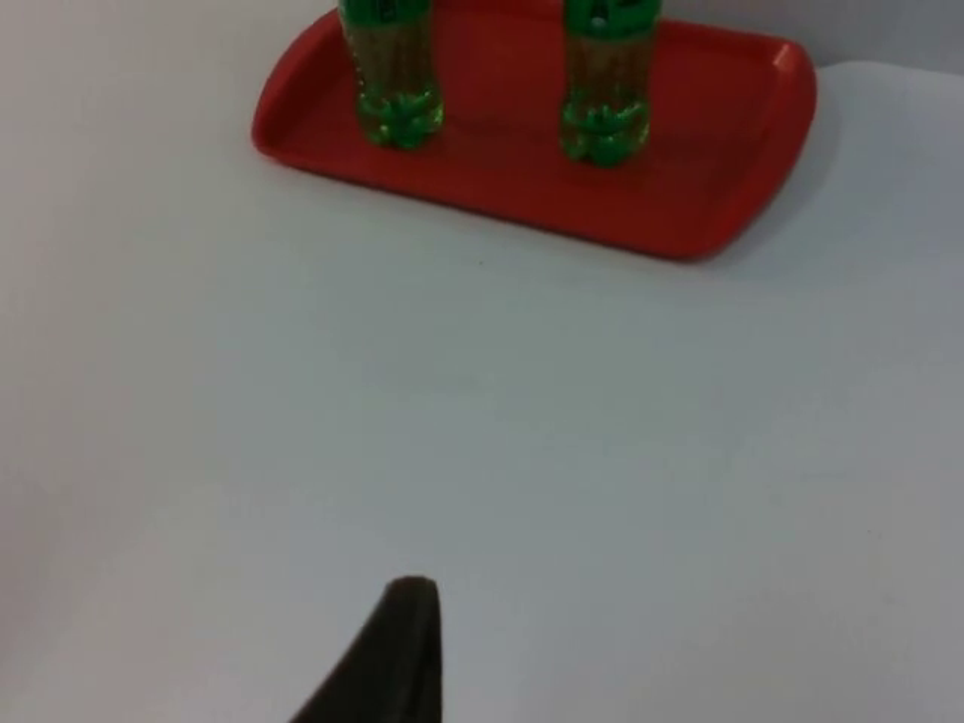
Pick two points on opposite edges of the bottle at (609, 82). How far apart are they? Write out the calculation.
Real size ~ 5.3 cm
Endpoints: (566, 81), (647, 84)
Apparent size = sqrt((647 - 566)**2 + (84 - 81)**2) = 81 px
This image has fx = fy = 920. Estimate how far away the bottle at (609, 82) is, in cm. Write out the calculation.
Depth = focal length * real size / apparent size = 920 * 5.3 / 81 = 60.2 cm
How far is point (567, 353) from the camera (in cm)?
52.5
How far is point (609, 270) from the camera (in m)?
0.567
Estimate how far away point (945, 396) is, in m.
0.488
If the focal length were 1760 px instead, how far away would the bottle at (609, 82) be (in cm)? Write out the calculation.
Depth = focal length * real size / apparent size = 1760 * 5.3 / 81 = 115.2 cm
